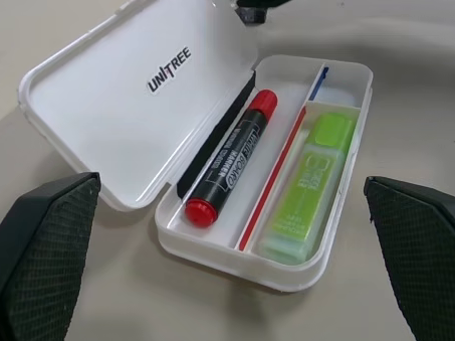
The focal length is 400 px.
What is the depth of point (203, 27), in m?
0.269
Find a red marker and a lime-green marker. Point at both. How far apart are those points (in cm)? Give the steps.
Red marker: pixel (232, 158), depth ≈ 23.6 cm
Lime-green marker: pixel (310, 185), depth ≈ 20.8 cm
Offset in the image plane ≈ 4.2 cm
Depth offset = 23.6 − 20.8 = 2.8 cm
Straight-line distance = √(offset in the image plane² + depth offset²) = √(4.2² + 2.8²) = 5.0 cm
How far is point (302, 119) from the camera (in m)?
0.266
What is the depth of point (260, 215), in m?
0.213
